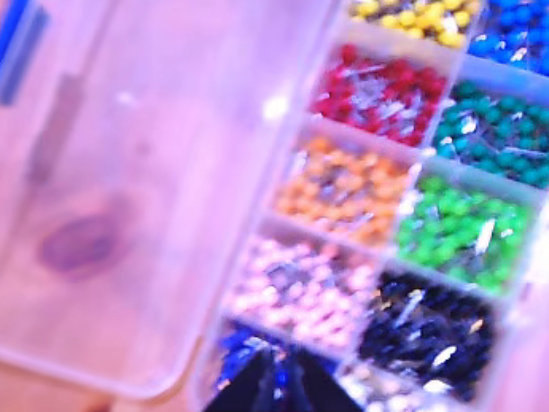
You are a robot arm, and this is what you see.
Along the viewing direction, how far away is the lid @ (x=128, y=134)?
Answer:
~196 mm
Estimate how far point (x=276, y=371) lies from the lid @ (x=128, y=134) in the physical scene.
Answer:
~94 mm
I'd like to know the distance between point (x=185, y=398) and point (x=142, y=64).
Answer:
~91 mm
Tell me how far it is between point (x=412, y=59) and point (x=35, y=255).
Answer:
~111 mm
